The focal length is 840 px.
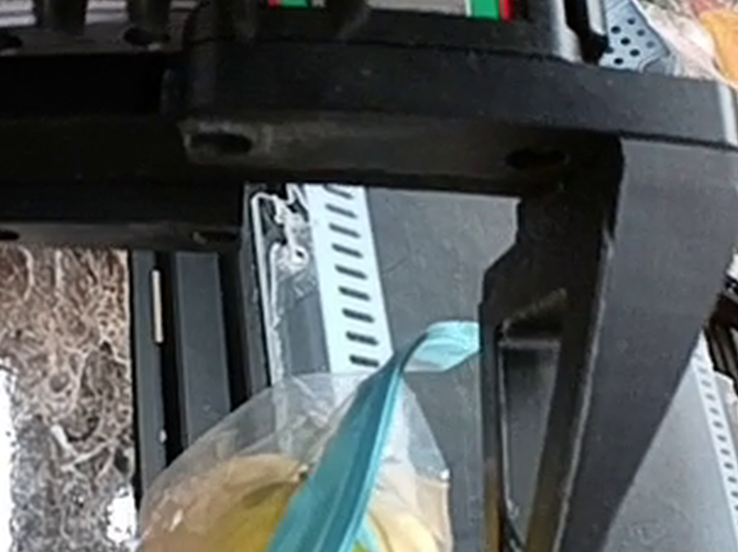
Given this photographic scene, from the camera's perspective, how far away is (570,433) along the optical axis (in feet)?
0.34

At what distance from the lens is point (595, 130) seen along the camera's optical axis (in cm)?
9.8

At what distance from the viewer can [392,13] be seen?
98 mm

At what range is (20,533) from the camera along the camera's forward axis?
0.724 ft

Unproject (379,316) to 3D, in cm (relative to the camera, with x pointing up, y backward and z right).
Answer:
(-1.8, -37.5, 0.5)

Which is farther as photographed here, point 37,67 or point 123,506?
point 123,506

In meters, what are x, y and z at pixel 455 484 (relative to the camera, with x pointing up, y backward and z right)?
(-0.090, -0.357, 0.039)

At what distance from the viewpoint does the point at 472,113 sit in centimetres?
9.6

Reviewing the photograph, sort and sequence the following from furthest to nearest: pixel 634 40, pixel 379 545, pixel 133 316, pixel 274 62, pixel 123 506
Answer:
1. pixel 634 40
2. pixel 133 316
3. pixel 123 506
4. pixel 379 545
5. pixel 274 62

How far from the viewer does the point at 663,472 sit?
0.50 meters

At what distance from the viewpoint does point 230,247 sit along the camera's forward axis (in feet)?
0.50

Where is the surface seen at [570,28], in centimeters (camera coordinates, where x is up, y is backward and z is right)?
(3.3, -10.6, 2.7)

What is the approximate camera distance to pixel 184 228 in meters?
0.14

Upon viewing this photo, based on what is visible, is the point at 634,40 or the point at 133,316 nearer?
the point at 133,316

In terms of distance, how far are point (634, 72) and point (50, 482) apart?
0.21 metres

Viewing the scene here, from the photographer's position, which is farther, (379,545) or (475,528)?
(475,528)

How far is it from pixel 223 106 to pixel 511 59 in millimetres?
34

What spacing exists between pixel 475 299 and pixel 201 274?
0.552ft

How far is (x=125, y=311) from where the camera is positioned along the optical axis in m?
0.28

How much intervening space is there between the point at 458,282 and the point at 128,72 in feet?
1.09

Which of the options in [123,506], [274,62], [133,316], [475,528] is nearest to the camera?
[274,62]

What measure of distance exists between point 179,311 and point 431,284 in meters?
0.15
